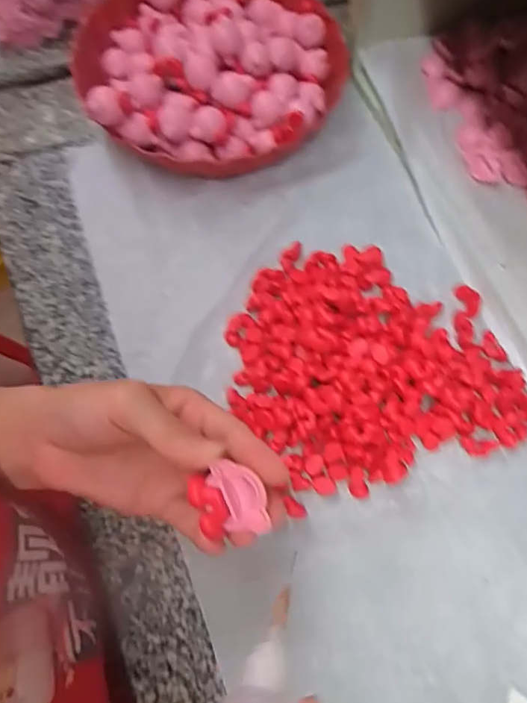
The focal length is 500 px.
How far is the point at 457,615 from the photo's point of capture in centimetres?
33.8

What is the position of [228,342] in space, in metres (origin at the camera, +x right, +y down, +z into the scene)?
(-0.025, -0.006, 0.431)

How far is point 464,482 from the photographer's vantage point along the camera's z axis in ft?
1.223

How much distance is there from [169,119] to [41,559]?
366 mm

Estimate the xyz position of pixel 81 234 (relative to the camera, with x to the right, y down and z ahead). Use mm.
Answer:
(-159, -104, 485)

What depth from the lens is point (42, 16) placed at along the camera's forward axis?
55.0 centimetres

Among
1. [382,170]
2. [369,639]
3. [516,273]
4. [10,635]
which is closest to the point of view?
[10,635]

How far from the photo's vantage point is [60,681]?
0.891 feet

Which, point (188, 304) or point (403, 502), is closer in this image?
point (403, 502)

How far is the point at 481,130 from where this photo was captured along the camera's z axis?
0.457 metres

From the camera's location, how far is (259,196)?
48.0 cm

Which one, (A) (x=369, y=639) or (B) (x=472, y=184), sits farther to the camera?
(B) (x=472, y=184)

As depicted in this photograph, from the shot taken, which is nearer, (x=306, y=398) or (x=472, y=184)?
(x=306, y=398)

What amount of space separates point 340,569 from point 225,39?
472 mm

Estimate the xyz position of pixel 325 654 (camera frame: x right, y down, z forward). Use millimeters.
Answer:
(46, 219, 343)

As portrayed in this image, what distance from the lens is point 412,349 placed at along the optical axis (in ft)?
1.281

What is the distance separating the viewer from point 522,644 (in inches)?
12.87

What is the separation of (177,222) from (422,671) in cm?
42.0

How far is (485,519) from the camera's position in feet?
1.170

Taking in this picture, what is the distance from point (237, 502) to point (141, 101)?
1.303ft

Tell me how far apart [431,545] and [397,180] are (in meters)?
0.333

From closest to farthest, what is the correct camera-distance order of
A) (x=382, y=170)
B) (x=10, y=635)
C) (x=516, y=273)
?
(x=10, y=635) < (x=516, y=273) < (x=382, y=170)

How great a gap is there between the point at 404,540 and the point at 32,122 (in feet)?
1.728
